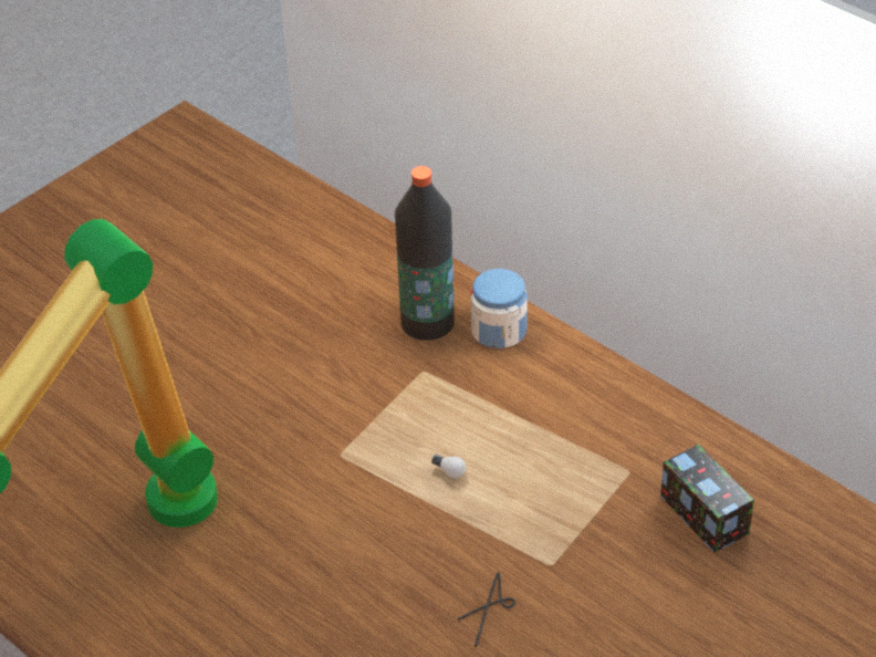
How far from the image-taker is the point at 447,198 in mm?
3540

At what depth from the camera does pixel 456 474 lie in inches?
108.59

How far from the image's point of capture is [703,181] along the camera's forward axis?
3014 mm

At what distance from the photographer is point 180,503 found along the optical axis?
8.893 ft

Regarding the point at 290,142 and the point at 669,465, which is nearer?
the point at 669,465

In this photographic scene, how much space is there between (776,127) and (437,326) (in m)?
0.62

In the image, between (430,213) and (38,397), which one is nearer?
(38,397)

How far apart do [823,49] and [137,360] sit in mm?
1076

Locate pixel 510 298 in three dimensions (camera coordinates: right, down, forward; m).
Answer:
(0.114, -0.046, 2.913)

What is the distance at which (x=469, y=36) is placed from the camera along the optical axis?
3232 millimetres

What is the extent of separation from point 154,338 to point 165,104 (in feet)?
7.01

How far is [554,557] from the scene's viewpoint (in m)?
2.66

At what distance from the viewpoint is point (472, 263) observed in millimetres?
3599

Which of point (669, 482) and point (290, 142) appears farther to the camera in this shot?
point (290, 142)

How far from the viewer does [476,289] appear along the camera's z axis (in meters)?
2.93

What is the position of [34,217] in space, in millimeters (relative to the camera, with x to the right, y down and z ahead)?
(-704, -193, 3243)

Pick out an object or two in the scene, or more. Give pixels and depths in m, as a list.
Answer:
- jar (498,308): 2.915 m

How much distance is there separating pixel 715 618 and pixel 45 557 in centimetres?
96.2
